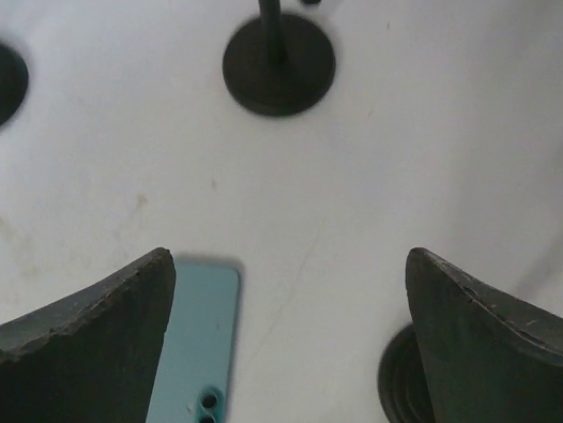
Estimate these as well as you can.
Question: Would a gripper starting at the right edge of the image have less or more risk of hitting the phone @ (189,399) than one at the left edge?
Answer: less

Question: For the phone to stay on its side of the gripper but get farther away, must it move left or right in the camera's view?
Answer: left

